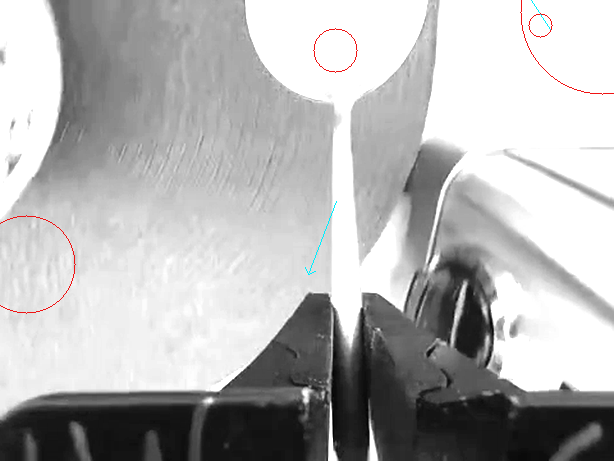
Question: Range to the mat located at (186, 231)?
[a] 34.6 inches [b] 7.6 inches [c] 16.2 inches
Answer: [b]

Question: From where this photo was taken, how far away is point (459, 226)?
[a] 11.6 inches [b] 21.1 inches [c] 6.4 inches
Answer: [c]

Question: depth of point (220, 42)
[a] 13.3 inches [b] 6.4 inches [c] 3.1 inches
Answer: [b]

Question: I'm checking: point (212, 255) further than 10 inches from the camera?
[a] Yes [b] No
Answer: [b]

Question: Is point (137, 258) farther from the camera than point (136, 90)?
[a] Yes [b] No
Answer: [a]

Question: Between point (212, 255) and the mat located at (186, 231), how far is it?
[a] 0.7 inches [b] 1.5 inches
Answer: [a]

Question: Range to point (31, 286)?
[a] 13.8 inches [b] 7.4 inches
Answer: [b]

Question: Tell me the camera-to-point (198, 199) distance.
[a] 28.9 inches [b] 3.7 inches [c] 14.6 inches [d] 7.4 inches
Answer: [d]

